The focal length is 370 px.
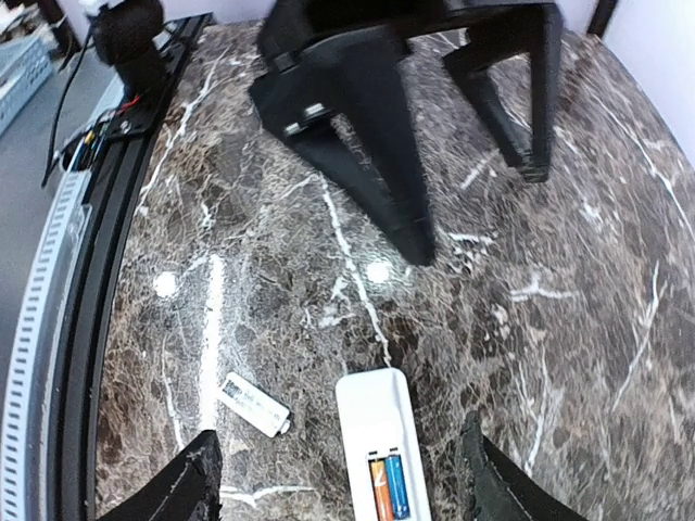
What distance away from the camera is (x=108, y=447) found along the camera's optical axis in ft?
0.77

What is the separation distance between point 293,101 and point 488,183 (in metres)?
0.27

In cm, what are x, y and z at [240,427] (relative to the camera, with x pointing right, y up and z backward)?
(-7.0, -11.9, -24.4)

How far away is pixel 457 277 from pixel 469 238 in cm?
4.0

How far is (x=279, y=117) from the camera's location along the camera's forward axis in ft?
0.39

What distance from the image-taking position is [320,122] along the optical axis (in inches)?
5.03

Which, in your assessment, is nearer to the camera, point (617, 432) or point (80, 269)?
point (617, 432)

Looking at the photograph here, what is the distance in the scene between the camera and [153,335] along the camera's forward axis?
27.6 cm

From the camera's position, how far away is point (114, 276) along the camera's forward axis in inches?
11.87

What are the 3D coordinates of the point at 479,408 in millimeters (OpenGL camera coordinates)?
(103, -107, -243)

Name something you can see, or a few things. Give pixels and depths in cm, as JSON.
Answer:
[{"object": "table", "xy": [543, 326], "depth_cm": 26.7}]

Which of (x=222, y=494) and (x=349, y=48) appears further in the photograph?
(x=222, y=494)

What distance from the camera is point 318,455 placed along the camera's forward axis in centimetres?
23.4

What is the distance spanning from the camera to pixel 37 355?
0.866ft

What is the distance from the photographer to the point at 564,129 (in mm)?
365

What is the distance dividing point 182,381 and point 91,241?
180mm

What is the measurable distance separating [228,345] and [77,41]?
0.67m

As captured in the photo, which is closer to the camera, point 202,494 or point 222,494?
point 202,494
